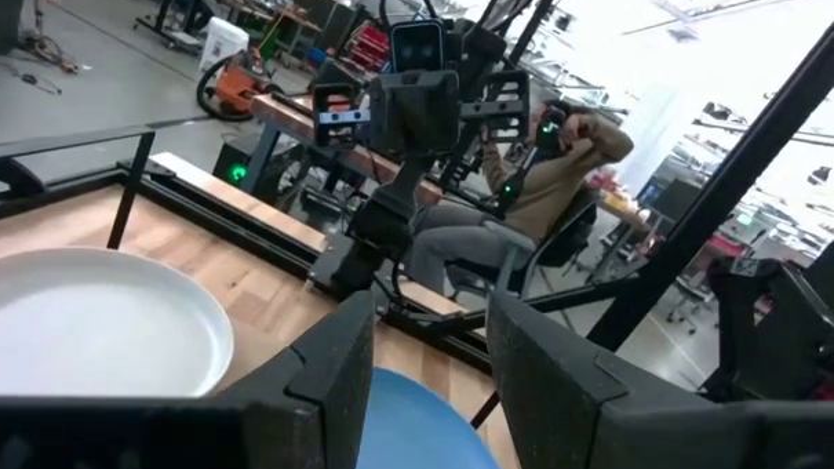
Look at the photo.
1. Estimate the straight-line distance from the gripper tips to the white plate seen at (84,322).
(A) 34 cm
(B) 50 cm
(A) 34 cm
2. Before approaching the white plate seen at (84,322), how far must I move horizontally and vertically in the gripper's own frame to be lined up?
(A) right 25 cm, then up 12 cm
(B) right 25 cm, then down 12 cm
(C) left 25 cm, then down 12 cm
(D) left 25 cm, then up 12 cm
(C) left 25 cm, then down 12 cm
